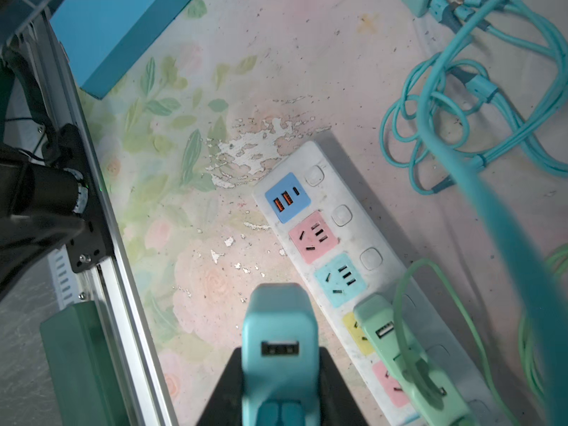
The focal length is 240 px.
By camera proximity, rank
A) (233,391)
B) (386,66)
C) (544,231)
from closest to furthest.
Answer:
(233,391), (544,231), (386,66)

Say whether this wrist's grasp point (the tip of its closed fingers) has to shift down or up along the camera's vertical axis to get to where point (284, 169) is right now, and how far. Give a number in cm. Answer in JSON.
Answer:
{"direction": "up", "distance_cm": 9.2}

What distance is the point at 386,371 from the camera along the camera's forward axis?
0.193m

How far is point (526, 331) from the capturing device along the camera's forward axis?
19.3cm

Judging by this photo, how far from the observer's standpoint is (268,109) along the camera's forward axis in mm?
275

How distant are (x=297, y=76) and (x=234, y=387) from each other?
0.276 m

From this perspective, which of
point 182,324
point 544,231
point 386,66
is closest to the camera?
point 544,231

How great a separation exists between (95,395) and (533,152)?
0.496 meters

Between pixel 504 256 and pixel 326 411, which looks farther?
pixel 504 256

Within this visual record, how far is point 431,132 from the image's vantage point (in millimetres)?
223

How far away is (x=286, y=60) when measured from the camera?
27.4cm

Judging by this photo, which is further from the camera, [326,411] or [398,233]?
[398,233]

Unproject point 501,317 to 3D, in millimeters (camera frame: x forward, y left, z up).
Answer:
(202, -181, -81)

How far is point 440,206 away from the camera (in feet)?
0.727

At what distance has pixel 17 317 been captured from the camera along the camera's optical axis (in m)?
0.355

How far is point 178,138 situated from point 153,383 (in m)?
0.288

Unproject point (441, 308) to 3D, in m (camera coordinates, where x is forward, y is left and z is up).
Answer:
(0.214, -0.139, -0.079)

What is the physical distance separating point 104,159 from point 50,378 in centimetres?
30.6

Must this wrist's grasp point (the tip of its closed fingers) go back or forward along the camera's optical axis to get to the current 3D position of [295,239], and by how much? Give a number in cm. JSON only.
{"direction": "forward", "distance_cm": 13.1}

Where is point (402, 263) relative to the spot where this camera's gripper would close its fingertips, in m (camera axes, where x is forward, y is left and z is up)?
(0.107, -0.100, 0.015)

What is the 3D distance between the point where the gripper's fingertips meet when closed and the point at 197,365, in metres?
0.232

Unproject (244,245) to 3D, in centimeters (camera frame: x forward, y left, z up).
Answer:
(26.8, 4.5, -3.5)

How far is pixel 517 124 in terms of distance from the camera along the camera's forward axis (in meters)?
0.201

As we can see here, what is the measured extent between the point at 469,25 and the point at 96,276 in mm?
485

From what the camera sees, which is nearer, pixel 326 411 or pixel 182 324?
pixel 326 411

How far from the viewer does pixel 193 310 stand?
278mm

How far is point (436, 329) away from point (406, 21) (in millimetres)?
264
